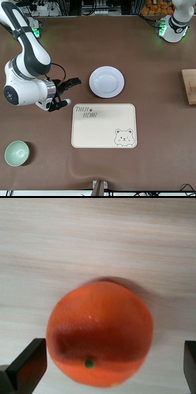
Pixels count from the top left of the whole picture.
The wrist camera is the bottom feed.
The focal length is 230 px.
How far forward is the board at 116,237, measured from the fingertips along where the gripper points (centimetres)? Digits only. 1.3
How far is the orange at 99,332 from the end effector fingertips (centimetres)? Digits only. 2.9
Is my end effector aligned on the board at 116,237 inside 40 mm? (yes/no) No.
